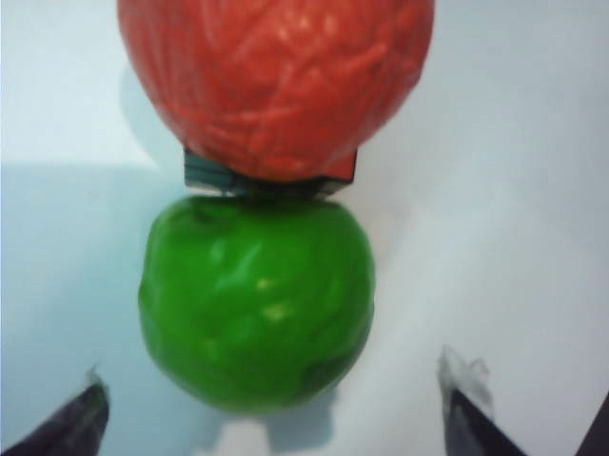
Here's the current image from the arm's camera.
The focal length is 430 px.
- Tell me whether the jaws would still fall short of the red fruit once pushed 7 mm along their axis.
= yes
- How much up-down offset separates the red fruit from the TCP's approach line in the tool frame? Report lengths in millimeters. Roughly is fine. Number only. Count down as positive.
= -63
